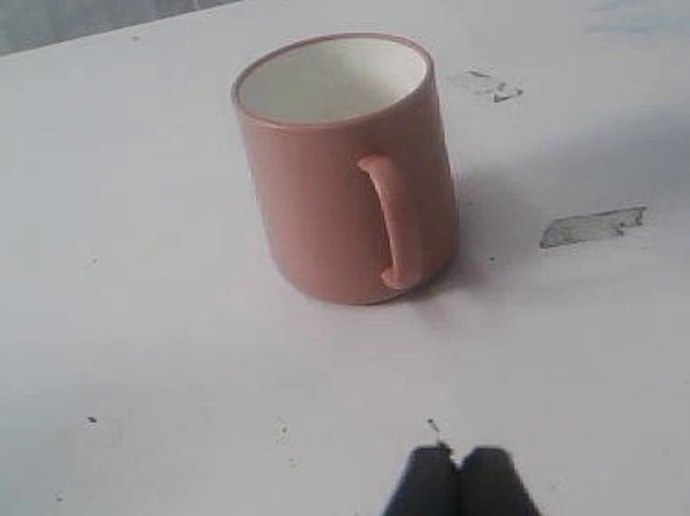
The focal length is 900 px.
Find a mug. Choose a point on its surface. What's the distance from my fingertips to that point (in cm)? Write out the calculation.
Where the fingertips would meet: pixel (459, 512), depth ~ 12.0 cm
Mug: pixel (346, 167), depth ~ 33.4 cm
Forward = object depth - fingertip depth = 33.4 - 12.0 = 21.4 cm
Right of the fingertips ~ -3.9 cm
Down from the fingertips ~ -7.1 cm
Total distance = sqrt(forward**2 + right**2 + down**2) = sqrt(21.4**2 + (-3.9)**2 + (-7.1)**2) = 22.9 cm
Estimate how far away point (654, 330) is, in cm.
35.2
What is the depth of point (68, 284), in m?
0.416
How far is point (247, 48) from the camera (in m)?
0.616
